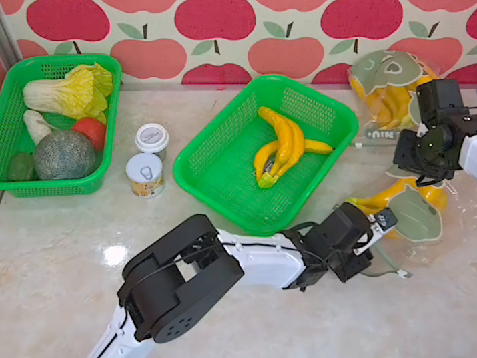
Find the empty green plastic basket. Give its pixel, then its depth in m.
(218, 163), 1.077 m
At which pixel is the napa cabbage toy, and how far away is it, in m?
(84, 92), 1.086 m
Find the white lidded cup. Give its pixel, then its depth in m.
(152, 138), 1.048 m
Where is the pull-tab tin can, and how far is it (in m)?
(145, 171), 1.008 m
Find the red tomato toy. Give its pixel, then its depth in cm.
(89, 126), 106.6 cm
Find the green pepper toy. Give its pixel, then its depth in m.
(22, 166), 1.015 m
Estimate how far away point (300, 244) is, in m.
0.742
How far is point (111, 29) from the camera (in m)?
1.143
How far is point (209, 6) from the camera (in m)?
1.099
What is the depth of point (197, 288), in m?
0.541
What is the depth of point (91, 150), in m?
1.009
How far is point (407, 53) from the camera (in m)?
1.182
